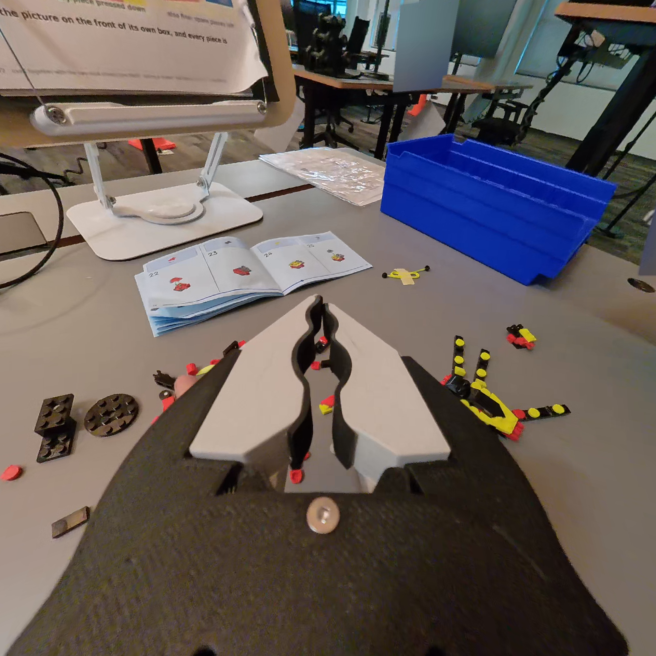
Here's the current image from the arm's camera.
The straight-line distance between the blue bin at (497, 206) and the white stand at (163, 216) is 44.6 centimeters.
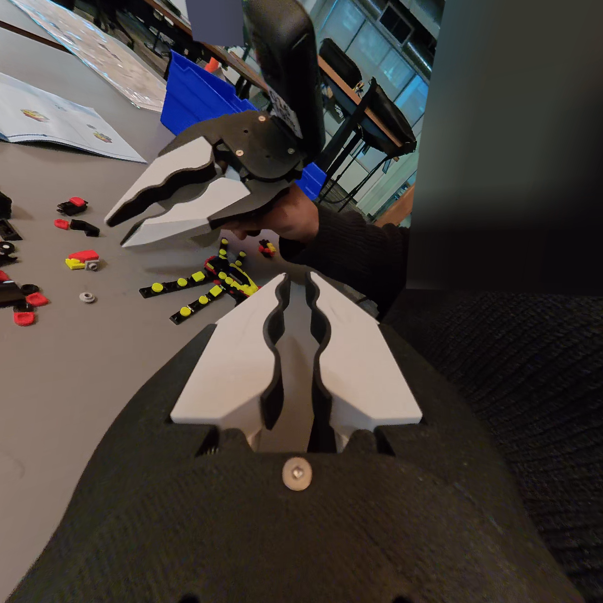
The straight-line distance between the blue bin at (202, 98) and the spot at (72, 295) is 39.8 centimeters.
